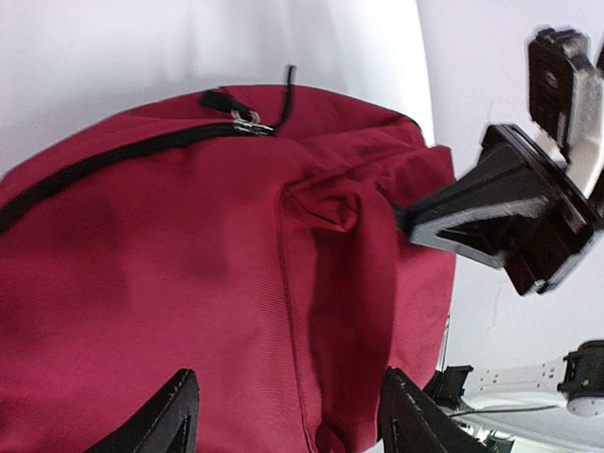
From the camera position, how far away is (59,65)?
0.15 meters

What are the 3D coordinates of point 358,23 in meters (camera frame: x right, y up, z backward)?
(0.084, 0.259, -0.362)

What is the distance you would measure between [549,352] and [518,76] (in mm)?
577

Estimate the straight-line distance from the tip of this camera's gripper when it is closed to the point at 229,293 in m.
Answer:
0.06

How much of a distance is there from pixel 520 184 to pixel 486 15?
524mm

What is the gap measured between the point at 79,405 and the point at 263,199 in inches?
4.96

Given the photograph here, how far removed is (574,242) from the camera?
12.8cm

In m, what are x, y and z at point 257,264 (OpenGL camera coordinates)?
(-0.017, -0.020, -0.143)

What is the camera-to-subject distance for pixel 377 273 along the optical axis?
5.69 inches

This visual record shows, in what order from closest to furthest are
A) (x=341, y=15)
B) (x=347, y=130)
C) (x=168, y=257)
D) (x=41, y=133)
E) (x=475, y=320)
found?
(x=168, y=257), (x=41, y=133), (x=347, y=130), (x=341, y=15), (x=475, y=320)

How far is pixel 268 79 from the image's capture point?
0.27 metres

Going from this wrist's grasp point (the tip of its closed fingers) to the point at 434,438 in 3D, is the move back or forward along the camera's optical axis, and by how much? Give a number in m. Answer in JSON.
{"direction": "back", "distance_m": 0.038}

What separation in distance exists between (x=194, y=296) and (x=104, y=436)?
0.283 ft

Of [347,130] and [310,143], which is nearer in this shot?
[310,143]

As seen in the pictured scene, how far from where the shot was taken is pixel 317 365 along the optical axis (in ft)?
0.61

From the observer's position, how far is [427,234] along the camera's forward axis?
0.507 ft

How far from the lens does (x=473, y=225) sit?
162 millimetres

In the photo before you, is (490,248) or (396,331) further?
(396,331)

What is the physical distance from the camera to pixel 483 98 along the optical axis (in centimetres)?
49.7

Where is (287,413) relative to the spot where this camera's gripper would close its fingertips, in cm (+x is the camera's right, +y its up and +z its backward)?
(-0.5, -7.5, -9.1)

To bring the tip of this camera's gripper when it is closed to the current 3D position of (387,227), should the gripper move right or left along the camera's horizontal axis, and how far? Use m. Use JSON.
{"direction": "right", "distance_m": 0.042}

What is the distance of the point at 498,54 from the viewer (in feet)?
1.47

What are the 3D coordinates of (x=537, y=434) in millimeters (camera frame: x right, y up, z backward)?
(615, -540, -520)

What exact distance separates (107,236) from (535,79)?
0.21m

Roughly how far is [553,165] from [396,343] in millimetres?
152

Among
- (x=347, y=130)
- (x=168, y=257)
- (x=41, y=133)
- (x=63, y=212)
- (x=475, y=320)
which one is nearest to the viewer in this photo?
(x=63, y=212)
